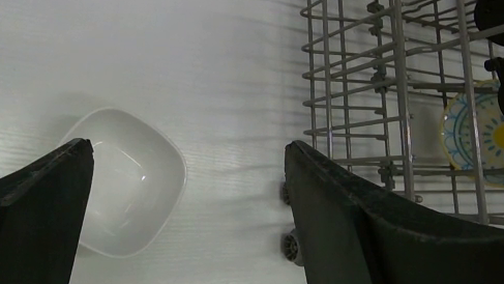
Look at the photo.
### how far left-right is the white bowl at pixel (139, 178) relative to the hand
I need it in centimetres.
left: 5 cm

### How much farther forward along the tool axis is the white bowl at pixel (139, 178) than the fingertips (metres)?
about 0.09 m

